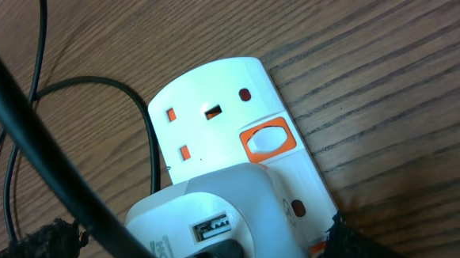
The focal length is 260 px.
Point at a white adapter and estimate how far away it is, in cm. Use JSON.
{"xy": [262, 205], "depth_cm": 8.0}
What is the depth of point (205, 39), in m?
0.163
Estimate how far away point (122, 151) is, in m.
0.185
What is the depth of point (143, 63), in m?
0.184
